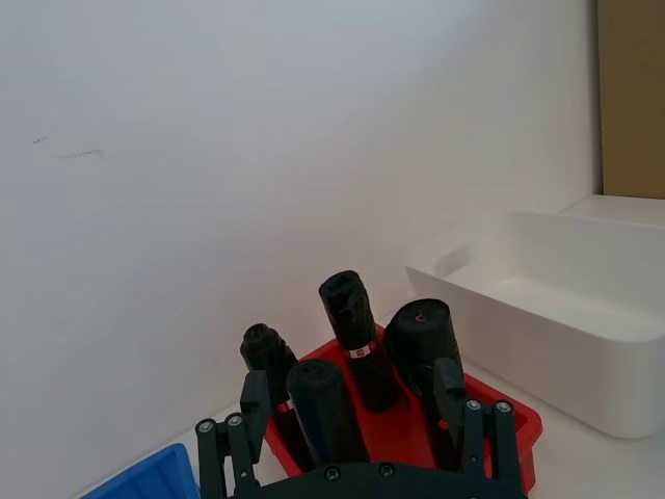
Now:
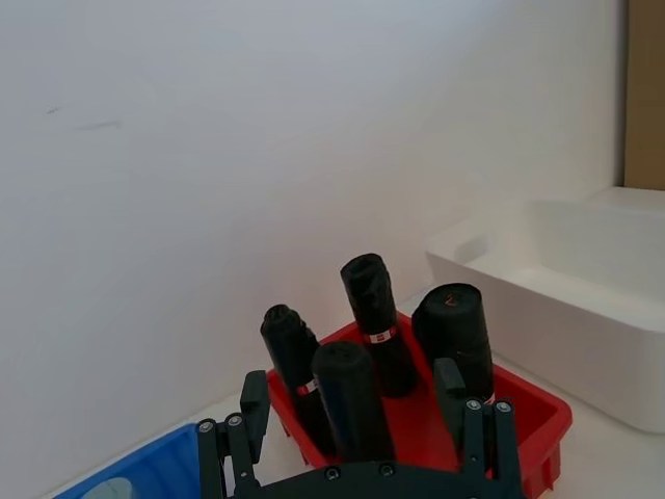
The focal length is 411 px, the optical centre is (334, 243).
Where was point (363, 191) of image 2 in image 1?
[343, 208]
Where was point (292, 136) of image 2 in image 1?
[271, 157]
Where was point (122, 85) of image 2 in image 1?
[102, 114]
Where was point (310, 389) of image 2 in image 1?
[290, 406]
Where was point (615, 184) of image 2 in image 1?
[594, 192]
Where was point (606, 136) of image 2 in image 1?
[582, 146]
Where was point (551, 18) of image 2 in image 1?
[522, 35]
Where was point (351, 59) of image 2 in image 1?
[328, 81]
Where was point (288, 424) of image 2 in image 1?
[270, 440]
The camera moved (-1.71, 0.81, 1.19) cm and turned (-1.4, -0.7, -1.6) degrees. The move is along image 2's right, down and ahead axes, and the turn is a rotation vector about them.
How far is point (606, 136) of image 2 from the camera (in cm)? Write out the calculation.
Same point in image 1: (582, 146)
Lens distortion: small
With the camera's turn undone = (582, 146) rotated by (1.4, 0.7, 1.6) degrees = (593, 142)
Disparity in x = 593 - 606 = -13 px
Pixels from centre = 593 - 334 = 259 px
Depth = (focal length · move right - pixels from centre · move ahead) / disparity = (411 · (-1.71) - 259 · 1.19) / (-13) = (-702.81 - 308.21) / (-13) = -1011.02 / (-13) = 77.8 cm
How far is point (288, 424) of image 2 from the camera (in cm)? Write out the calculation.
Same point in image 1: (270, 440)
Lens distortion: small
With the camera's turn undone = (270, 440) rotated by (1.4, 0.7, 1.6) degrees = (271, 426)
Disparity in x = 271 - 288 = -17 px
Pixels from centre = 271 - 334 = -63 px
Depth = (focal length · move right - pixels from centre · move ahead) / disparity = (411 · (-1.71) - (-63) · 1.19) / (-17) = (-702.81 - (-74.97)) / (-17) = -627.84 / (-17) = 36.9 cm
